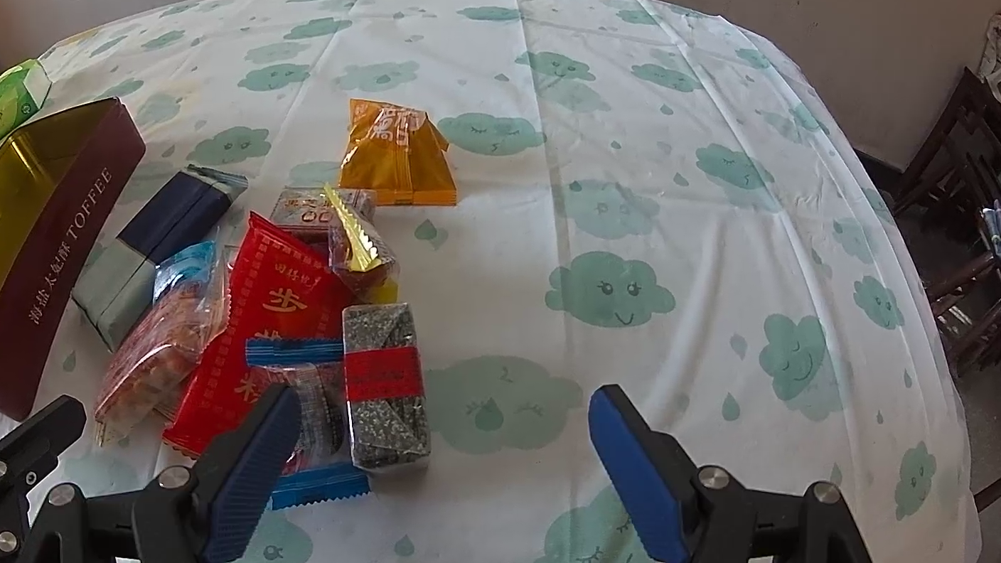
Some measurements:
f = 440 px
Query: Someone sees this photo reflected in a mirror. Which half, right or left, should they look at to find the red packet at (x=273, y=322)?
Result: right
Query: Would a person facing the camera need to reach to their right to get the red packet at (x=273, y=322)?
Result: yes
Query: If fog creeps into the image from the top edge, which of the red packet at (x=273, y=322) or the orange pouch is swallowed first?
Result: the orange pouch
